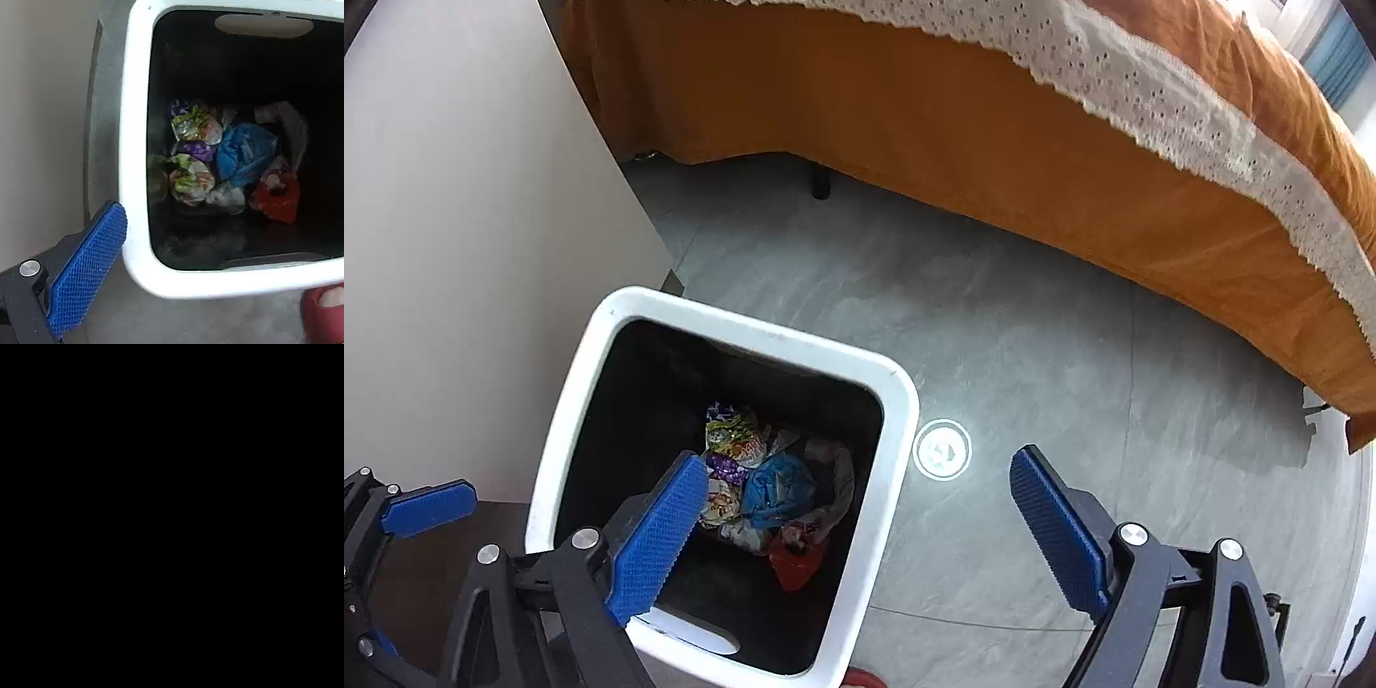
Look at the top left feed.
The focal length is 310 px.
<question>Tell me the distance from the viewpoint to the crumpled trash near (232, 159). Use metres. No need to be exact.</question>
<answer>About 0.39 m.</answer>
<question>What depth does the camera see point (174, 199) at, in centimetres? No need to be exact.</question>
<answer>About 40 cm.</answer>
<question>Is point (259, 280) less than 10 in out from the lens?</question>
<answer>Yes.</answer>
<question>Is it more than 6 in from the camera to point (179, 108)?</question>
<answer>Yes.</answer>
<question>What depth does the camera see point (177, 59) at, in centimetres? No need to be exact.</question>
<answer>About 27 cm.</answer>
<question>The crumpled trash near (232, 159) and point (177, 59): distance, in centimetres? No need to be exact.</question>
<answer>About 16 cm.</answer>
